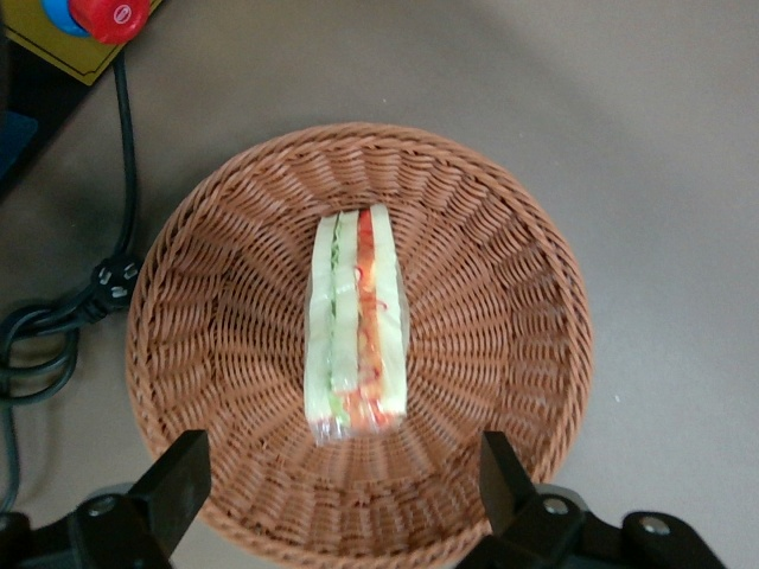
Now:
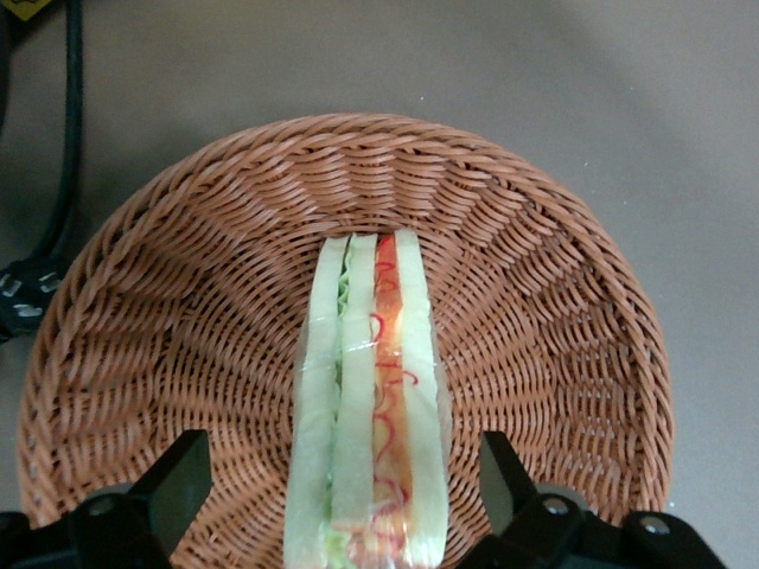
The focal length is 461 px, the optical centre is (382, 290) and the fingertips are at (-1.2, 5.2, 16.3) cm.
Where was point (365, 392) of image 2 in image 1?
[351, 316]
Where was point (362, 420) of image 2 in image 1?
[349, 333]
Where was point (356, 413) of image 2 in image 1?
[345, 328]
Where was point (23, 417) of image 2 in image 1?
[128, 361]
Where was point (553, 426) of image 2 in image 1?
[511, 343]
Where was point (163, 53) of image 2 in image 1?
[186, 92]
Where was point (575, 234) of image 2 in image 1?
[501, 194]
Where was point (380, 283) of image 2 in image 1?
[361, 245]
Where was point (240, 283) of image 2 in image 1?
[262, 258]
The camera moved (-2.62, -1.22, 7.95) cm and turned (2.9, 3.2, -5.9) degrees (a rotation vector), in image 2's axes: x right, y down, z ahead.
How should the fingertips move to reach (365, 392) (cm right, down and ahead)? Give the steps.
Match in image 1: (351, 316)
Lens distortion: small
With the camera's turn undone = (351, 316) rotated by (-2.9, -3.2, 5.9) degrees = (321, 335)
Shift in y = 335 - 392 = -57 px
Pixels from centre = 335 - 290 = 45 px
Depth = (focal length * move down - pixels from centre * move ahead) / shift = (461 * (-1.22) - 45 * 7.95) / (-57) = (-562.42 - 357.75) / (-57) = -920.17 / (-57) = 16.1 cm
Right of the camera = (x - centre x) * depth / focal length = (365 - 382) * 16.1 / 461 = -0.6 cm
Down from the camera = (y - centre y) * depth / focal length = (392 - 290) * 16.1 / 461 = 3.6 cm
Offset = (right, down, depth) - fingertips = (-0.6, 3.6, 16.1) - (-1.2, 5.2, 16.3) = (0.6, -1.6, -0.2) cm
Between the fingers? maybe
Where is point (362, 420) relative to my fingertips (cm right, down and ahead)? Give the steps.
Match in image 1: (349, 333)
Lens distortion: small
With the camera's turn undone = (349, 333) rotated by (-2.9, -3.2, 5.9) degrees = (317, 352)
Shift in y = 352 - 420 = -68 px
Pixels from centre = 352 - 290 = 62 px
Depth = (focal length * move down - pixels from centre * move ahead) / shift = (461 * (-1.22) - 62 * 7.95) / (-68) = (-562.42 - 492.9) / (-68) = -1055.32 / (-68) = 15.5 cm
Right of the camera = (x - centre x) * depth / focal length = (362 - 382) * 15.5 / 461 = -0.7 cm
Down from the camera = (y - centre y) * depth / focal length = (420 - 290) * 15.5 / 461 = 4.4 cm
Offset = (right, down, depth) - fingertips = (-0.7, 4.4, 15.5) - (-1.2, 5.2, 16.3) = (0.5, -0.8, -0.8) cm
Between the fingers? yes
